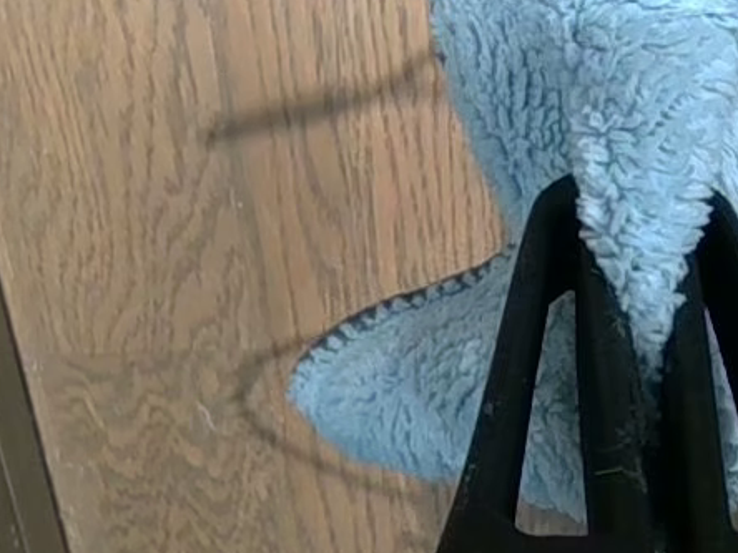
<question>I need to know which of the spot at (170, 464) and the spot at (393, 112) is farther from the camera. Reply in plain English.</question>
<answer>The spot at (170, 464), I'd say.</answer>
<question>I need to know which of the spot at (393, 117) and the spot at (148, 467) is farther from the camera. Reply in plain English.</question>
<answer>The spot at (148, 467), I'd say.</answer>
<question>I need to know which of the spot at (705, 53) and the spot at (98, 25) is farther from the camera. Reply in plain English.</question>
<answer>The spot at (98, 25), I'd say.</answer>
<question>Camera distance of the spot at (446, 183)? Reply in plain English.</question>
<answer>0.484 m, roughly.</answer>
